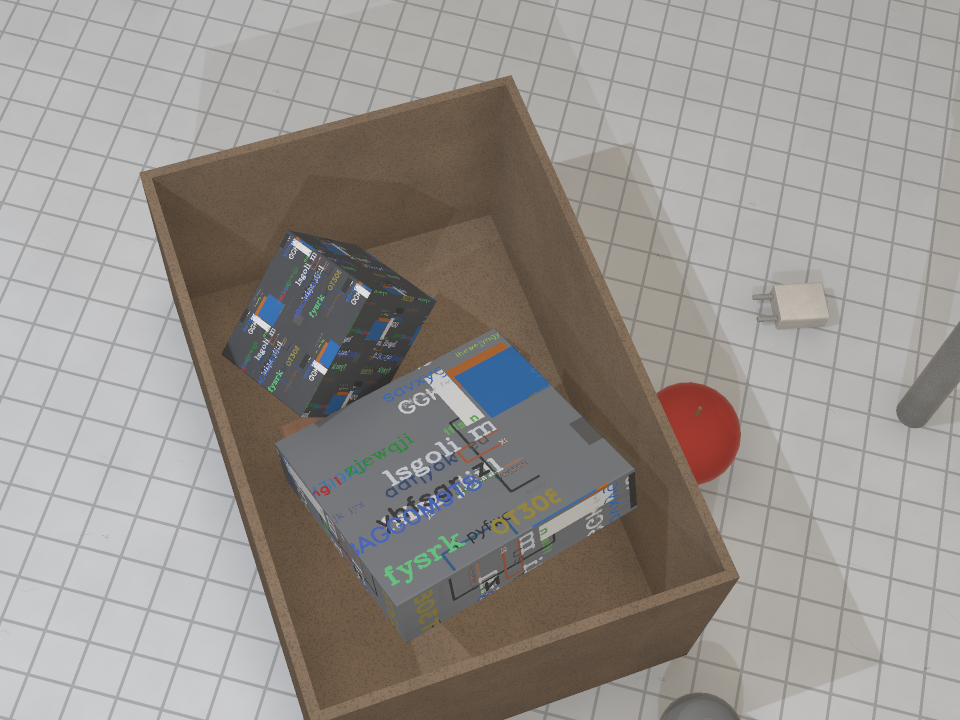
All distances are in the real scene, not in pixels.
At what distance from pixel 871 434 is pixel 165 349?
0.53m

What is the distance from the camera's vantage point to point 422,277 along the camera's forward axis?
3.704 feet

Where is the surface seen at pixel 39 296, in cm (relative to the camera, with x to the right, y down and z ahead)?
(-33.1, -4.8, 110.6)

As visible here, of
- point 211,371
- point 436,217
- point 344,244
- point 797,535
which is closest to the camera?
point 211,371

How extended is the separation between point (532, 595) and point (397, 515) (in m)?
0.18

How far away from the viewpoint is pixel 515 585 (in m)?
1.02

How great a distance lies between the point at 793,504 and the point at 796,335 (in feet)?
0.46

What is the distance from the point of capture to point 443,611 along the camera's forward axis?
0.86 metres

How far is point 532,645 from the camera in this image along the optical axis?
835 millimetres

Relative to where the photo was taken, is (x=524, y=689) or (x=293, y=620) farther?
(x=293, y=620)

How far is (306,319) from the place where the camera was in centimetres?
92.0

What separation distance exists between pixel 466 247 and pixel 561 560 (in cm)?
26.2

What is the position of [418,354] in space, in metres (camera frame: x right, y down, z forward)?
(-0.046, -0.004, 1.099)

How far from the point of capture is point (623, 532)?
1.05m

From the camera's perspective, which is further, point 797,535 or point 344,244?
point 797,535

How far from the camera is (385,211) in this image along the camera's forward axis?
3.602 feet

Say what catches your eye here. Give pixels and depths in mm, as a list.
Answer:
- box (326,325): 913 mm

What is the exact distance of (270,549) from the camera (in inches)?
40.37
